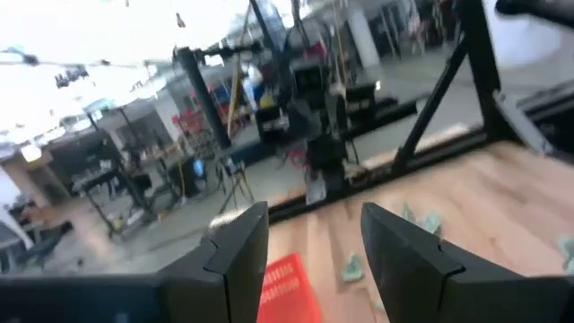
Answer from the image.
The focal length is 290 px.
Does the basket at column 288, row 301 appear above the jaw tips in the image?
no
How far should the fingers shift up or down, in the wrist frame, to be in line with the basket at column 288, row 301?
271 millimetres down
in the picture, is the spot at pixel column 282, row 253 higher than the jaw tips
no
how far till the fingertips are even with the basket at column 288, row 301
225 millimetres
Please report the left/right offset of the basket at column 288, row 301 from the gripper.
13 millimetres to the left
